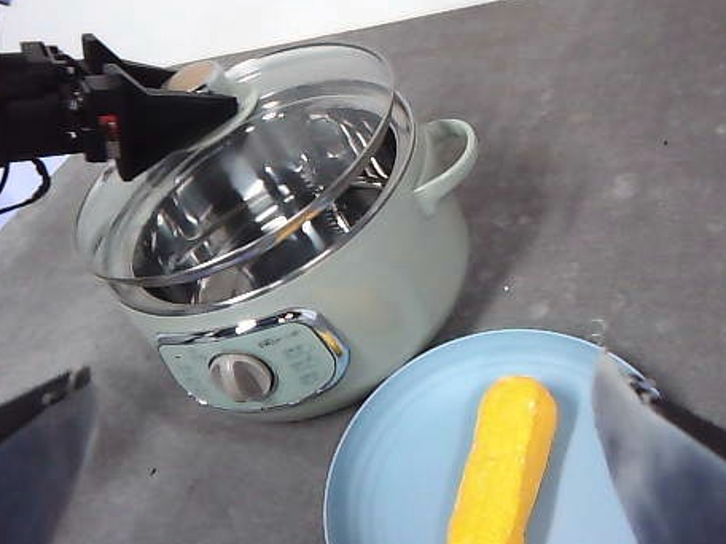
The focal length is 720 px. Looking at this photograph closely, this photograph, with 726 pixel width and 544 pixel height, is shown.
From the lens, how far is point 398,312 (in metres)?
0.46

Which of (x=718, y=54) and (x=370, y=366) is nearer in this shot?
(x=370, y=366)

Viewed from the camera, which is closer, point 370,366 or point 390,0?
point 370,366

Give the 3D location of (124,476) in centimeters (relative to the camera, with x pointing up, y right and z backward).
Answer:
(-15.2, -17.6, -53.6)

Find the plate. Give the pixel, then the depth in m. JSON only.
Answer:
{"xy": [378, 506], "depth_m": 0.432}

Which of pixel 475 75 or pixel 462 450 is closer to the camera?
pixel 462 450

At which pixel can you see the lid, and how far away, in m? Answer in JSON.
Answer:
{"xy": [260, 155], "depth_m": 0.568}

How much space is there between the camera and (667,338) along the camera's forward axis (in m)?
0.44

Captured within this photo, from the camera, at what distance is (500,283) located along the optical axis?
1.728ft

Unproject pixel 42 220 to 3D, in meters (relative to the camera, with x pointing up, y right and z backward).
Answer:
(0.065, -0.405, -0.900)

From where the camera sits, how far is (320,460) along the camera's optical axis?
18.85 inches

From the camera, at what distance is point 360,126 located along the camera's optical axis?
0.53 m

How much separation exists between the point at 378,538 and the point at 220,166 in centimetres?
30.4

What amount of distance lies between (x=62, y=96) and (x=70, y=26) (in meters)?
0.78

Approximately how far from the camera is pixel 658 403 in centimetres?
11.8

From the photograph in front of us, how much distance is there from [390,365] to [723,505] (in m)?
0.38

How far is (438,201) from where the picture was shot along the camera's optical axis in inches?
17.75

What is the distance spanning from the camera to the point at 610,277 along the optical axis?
49.0cm

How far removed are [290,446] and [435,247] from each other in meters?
0.17
